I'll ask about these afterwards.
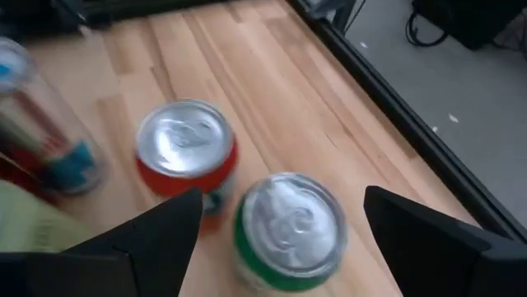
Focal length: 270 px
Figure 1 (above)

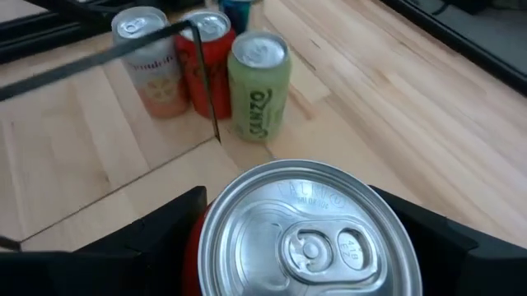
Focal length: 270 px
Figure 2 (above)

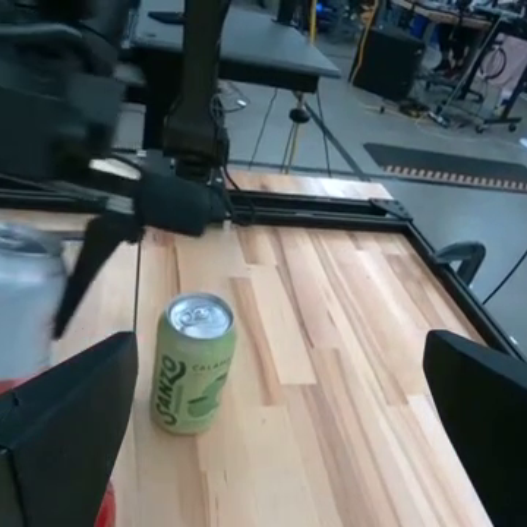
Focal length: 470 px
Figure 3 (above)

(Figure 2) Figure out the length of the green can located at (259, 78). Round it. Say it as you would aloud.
thirteen centimetres

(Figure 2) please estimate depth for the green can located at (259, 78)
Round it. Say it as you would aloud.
twenty-five centimetres

